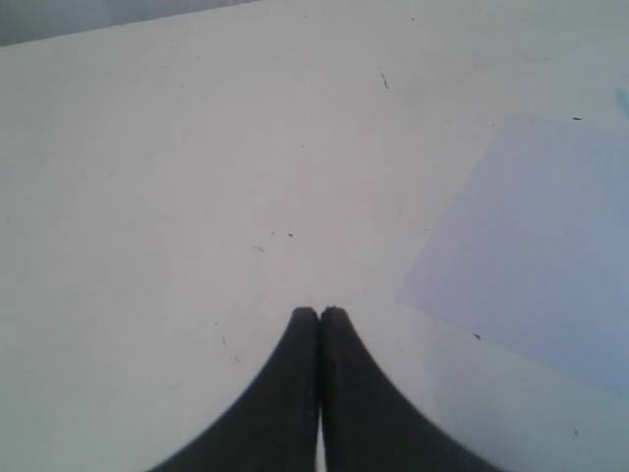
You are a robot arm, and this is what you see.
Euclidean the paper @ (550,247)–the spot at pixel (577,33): 28.7 centimeters
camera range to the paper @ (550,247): 29.2 centimeters
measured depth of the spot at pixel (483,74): 44.3 centimeters
